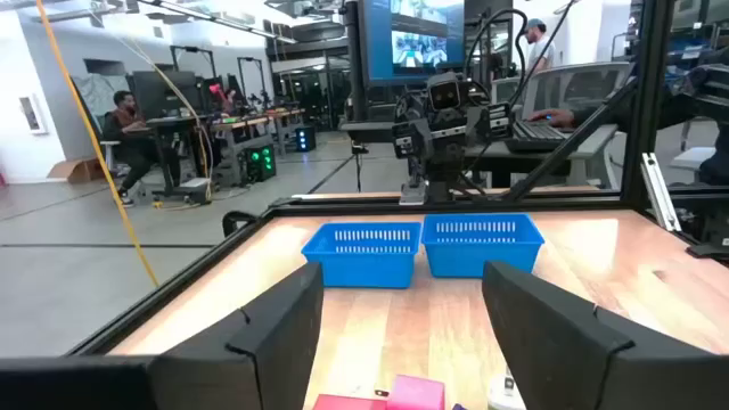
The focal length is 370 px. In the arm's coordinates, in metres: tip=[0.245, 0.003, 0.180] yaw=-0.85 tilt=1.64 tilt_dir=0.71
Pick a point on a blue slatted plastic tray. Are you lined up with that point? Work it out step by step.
Blue slatted plastic tray: at (378, 263)
Going straight down, the gripper lands: below the picture
Error right in the picture ~ -0.007 m
Error up in the picture ~ 0.326 m
Picture right, in the arm's axes = (cos(yaw), sin(yaw)) = (cos(-0.85), sin(-0.85)) = (0.660, -0.751)
Picture up, in the arm's axes = (-sin(yaw), cos(yaw)) = (0.751, 0.660)
Move = error right * picture right + error up * picture up = -0.007 * (0.660, -0.751) + 0.326 * (0.751, 0.660) = (0.240, 0.220) m
Target = tip + move = (0.245, 0.003) + (0.240, 0.220) = (0.485, 0.223) m
Length of the move = sqrt(0.240**2 + 0.220**2) = 0.326 m
Lined up (within 0.02 m)? 0.326 >= 0.02, so no
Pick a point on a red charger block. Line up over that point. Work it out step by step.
Red charger block: at (418, 393)
Going straight down, the gripper lands: below the picture
Error right in the picture ~ 0.017 m
Error up in the picture ~ 0.131 m
Picture right, in the arm's axes = (cos(yaw), sin(yaw)) = (cos(-0.85), sin(-0.85)) = (0.660, -0.751)
Picture up, in the arm's axes = (-sin(yaw), cos(yaw)) = (0.751, 0.660)
Move = error right * picture right + error up * picture up = 0.017 * (0.660, -0.751) + 0.131 * (0.751, 0.660) = (0.110, 0.074) m
Target = tip + move = (0.245, 0.003) + (0.110, 0.074) = (0.355, 0.077) m
Length of the move = sqrt(0.110**2 + 0.074**2) = 0.133 m
Already lined up (within 0.02 m)? 0.133 >= 0.02, so no
